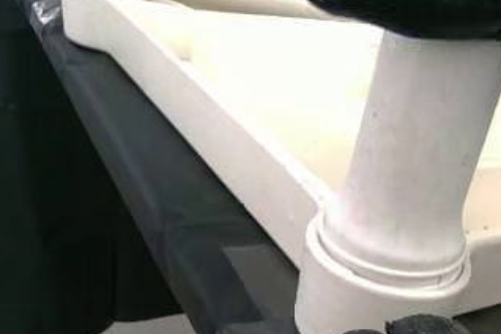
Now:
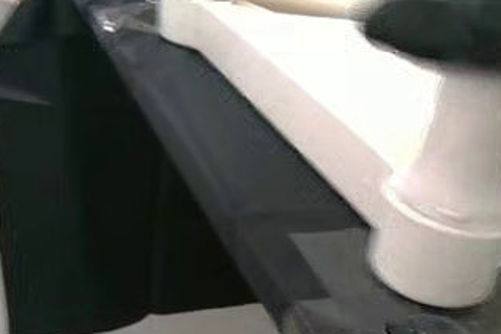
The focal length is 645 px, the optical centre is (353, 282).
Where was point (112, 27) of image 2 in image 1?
[47, 19]
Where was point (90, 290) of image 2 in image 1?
[49, 297]
